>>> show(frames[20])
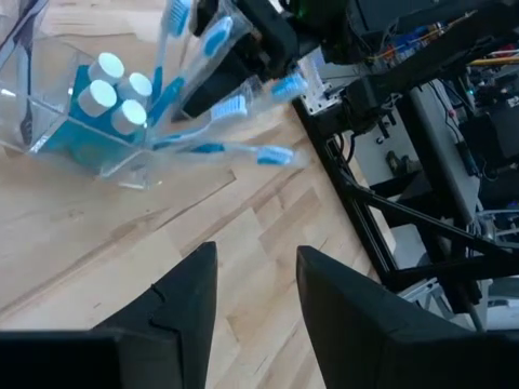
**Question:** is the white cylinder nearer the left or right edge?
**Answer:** Left

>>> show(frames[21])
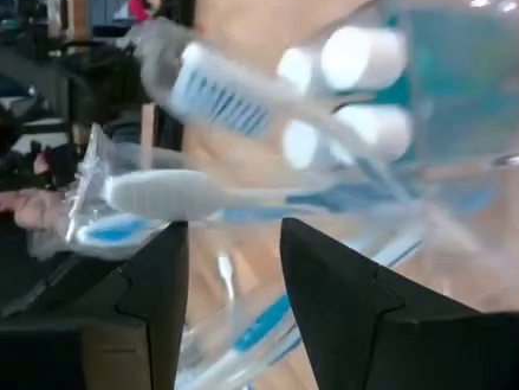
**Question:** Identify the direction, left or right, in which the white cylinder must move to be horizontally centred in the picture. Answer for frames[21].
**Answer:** Left

